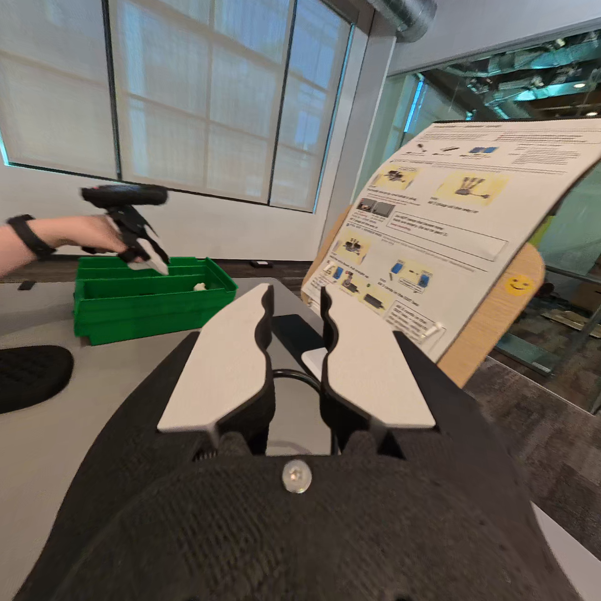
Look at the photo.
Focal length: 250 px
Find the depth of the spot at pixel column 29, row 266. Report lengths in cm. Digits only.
210.1

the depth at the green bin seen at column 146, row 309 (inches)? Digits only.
18.9

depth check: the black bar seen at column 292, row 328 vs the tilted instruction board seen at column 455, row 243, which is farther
black bar

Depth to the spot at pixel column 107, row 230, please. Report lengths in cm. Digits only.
45.1

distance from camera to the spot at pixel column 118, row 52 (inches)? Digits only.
78.7

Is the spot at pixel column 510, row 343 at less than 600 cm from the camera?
Yes.

